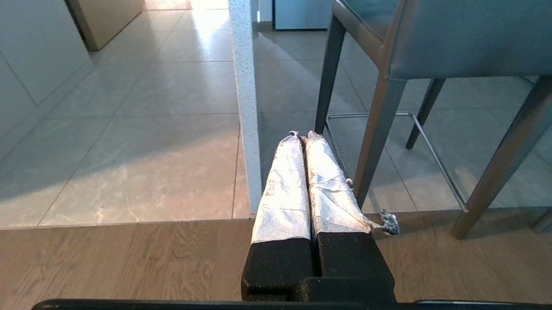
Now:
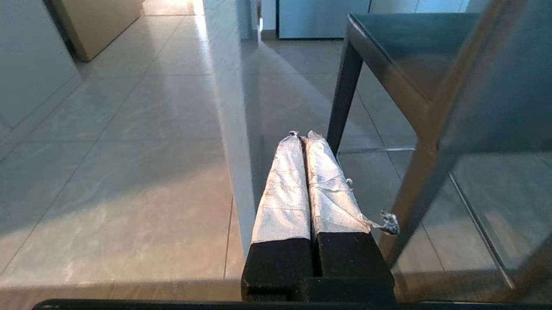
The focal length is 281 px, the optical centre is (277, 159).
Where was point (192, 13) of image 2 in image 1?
[190, 8]
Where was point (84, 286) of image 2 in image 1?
[114, 224]
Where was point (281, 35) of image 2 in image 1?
[277, 26]
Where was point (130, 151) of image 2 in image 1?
[144, 124]
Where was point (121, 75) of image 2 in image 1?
[130, 62]
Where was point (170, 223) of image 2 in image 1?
[184, 179]
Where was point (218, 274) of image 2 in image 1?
[227, 216]
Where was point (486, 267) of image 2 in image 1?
[452, 208]
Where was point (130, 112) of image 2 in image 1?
[141, 93]
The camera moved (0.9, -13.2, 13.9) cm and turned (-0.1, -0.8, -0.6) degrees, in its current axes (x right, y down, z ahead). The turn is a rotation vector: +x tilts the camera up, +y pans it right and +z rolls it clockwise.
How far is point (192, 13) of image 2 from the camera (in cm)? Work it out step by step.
In image 1: (190, 8)
Lens distortion: small
Corrected for the turn = (190, 8) rotated by (0.1, 0.8, 0.6) degrees = (196, 7)
Shift in y = 7 − 13 = -6 px, too small to triangulate
Depth ≈ 236.1 cm
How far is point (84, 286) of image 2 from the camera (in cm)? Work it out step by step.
In image 1: (114, 224)
Lens distortion: small
Corrected for the turn = (114, 224) rotated by (0.1, 0.8, 0.6) degrees = (119, 221)
Shift in y = 221 − 286 = -65 px
Pixels from centre = 221 − 159 = 62 px
Depth = (focal length × move down − pixels from centre × move ahead) ÷ shift = (281 × (-13.2) − 62 × 13.9) ÷ (-65) = (-3709.2 − 861.8) ÷ (-65) = -4571 ÷ (-65) = 70.3 cm
